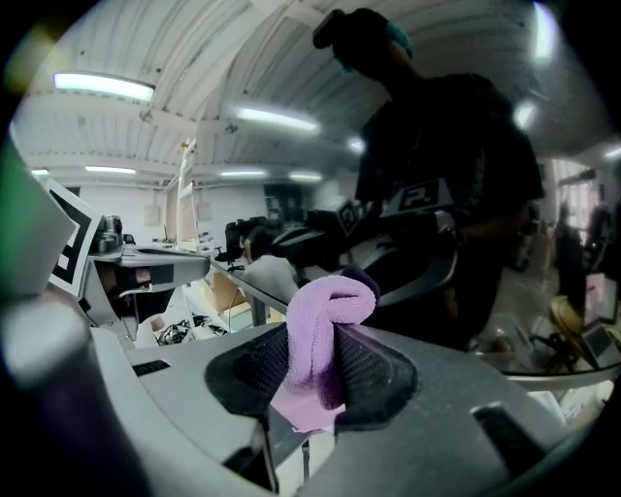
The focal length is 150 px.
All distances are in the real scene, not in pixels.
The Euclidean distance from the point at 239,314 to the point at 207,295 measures 34 centimetres.
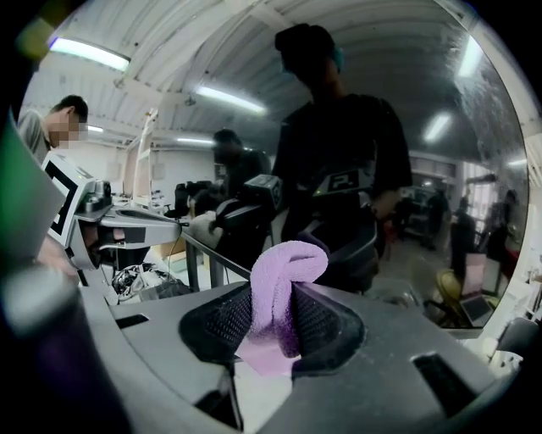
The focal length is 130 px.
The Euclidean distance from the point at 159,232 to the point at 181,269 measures 84 centimetres.
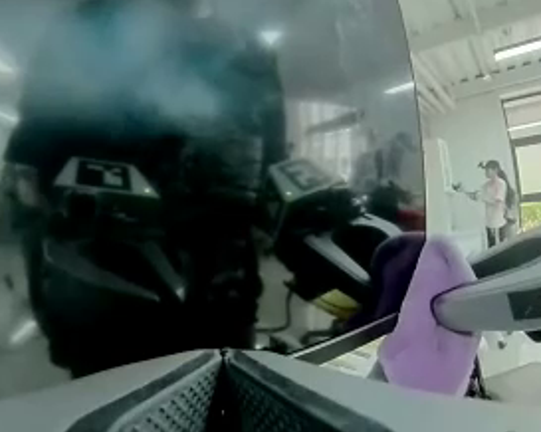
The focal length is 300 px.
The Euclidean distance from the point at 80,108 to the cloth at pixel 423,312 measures 23 centimetres.
